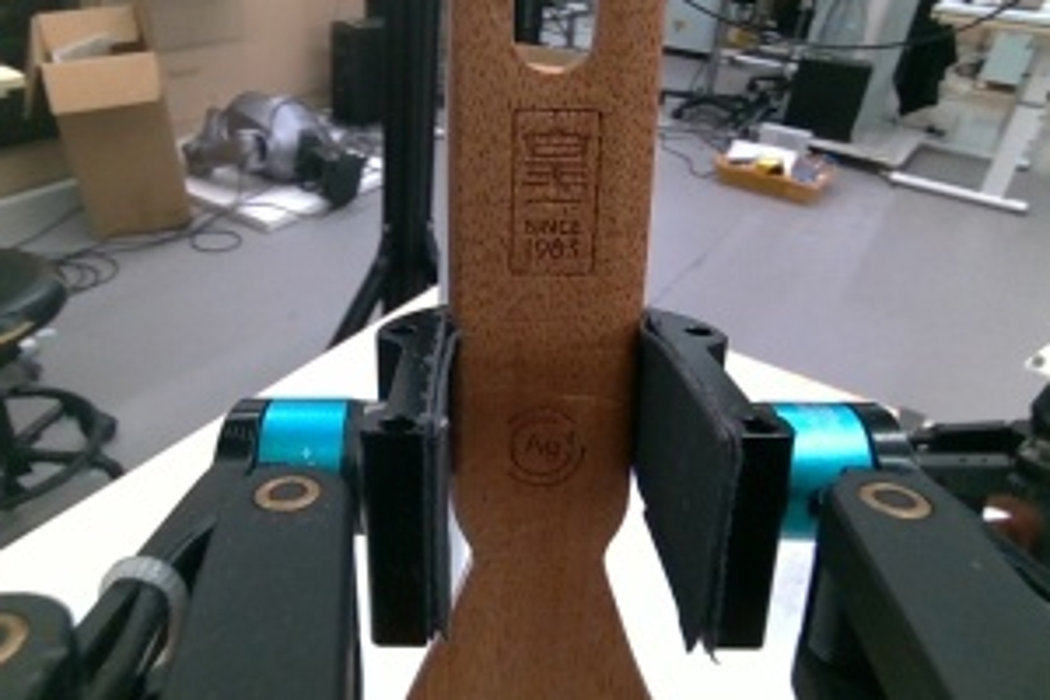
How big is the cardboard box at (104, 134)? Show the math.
True size ≈ 67.5 cm
Edge pixels: (78, 11), (126, 233)
Size in pixels = √((126 - 78)² + (233 - 11)²) = 227 px
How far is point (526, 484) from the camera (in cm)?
9.2
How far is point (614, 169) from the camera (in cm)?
9.0
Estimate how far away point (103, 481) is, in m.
1.328
